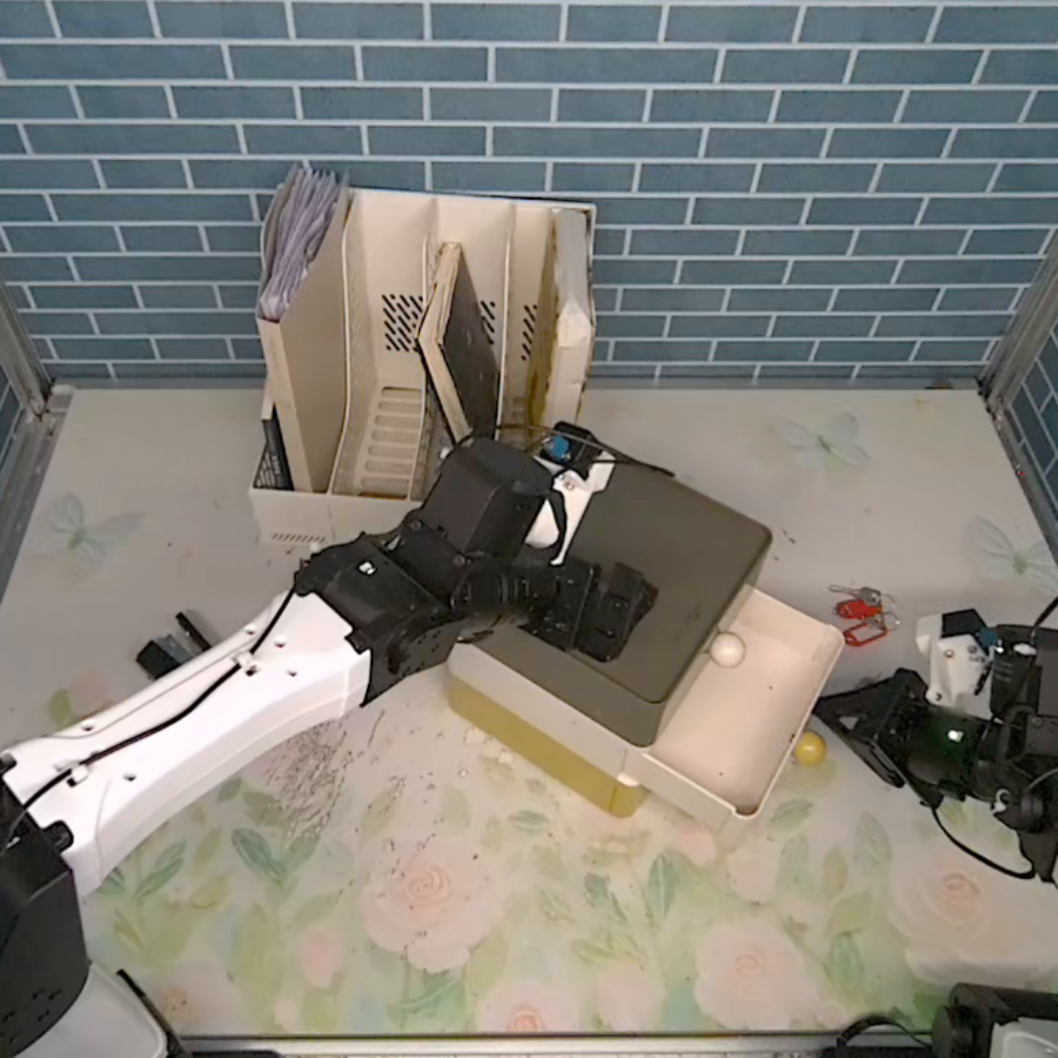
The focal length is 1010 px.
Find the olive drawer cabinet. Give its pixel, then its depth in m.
(591, 723), 0.798 m
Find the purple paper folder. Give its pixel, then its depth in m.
(287, 259), 0.908 m
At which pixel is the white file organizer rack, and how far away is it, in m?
(419, 329), 0.992 m
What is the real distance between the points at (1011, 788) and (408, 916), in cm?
48.0
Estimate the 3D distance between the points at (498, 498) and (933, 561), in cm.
68.7
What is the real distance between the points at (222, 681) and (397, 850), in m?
0.442
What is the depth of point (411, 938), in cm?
83.1
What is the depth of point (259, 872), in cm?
86.8
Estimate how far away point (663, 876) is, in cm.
86.7
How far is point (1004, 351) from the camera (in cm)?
123.4
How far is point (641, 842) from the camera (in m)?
0.886
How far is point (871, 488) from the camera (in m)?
1.148
